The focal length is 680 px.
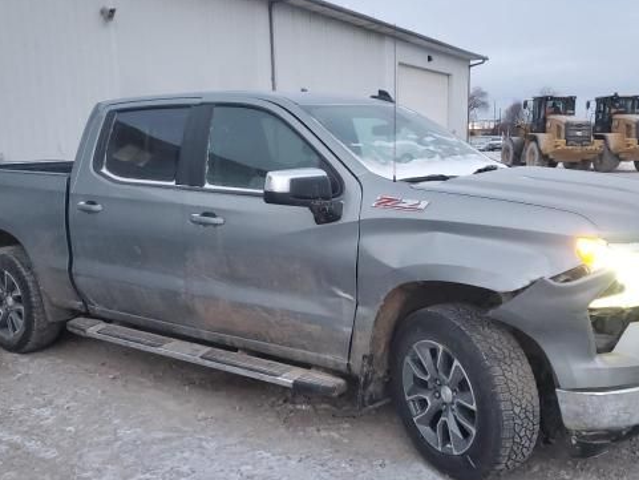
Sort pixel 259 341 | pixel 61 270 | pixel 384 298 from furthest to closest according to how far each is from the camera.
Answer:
pixel 61 270 > pixel 259 341 > pixel 384 298

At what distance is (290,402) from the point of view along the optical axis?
4119 millimetres

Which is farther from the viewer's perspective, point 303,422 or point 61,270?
point 61,270

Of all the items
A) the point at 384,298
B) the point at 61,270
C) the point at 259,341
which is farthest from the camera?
the point at 61,270

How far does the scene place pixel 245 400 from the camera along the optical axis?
417cm

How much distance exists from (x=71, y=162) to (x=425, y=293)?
4066mm

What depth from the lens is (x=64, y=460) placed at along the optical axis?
3431mm

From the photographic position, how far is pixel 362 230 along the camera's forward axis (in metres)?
3.33

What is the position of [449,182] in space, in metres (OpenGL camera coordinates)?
(0.65, 0.29, -3.39)

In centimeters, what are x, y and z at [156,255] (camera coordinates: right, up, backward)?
(-101, -10, -419)

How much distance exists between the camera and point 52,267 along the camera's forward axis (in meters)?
4.82

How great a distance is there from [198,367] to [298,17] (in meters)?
15.0

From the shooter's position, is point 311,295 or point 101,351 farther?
point 101,351

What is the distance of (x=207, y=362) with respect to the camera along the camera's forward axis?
388 cm

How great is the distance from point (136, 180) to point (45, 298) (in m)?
1.29

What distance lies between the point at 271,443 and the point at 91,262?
6.15ft

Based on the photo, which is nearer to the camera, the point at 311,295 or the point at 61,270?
the point at 311,295

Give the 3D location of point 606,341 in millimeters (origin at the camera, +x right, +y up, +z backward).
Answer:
(1207, -425, -2805)

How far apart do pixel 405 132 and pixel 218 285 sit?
4.79 feet

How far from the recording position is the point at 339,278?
3.40 meters

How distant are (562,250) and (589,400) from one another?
0.63 m

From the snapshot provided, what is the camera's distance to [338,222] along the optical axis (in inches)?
134

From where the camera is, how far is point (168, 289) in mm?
4158
